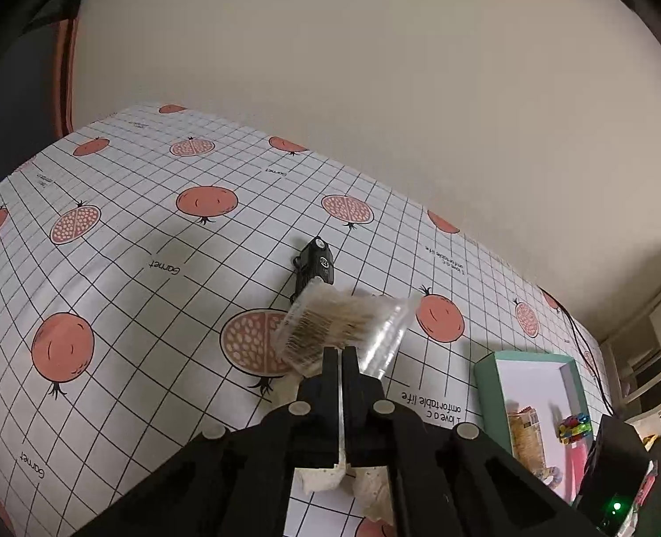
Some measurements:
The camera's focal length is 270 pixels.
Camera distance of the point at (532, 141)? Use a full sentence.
The distance between the lens and the point at (532, 141) is 32.0 centimeters.
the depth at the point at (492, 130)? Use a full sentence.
The point at (492, 130) has a depth from the camera of 34.0 centimeters.
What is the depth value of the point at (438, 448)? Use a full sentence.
The point at (438, 448) sits 6.1 centimeters from the camera.
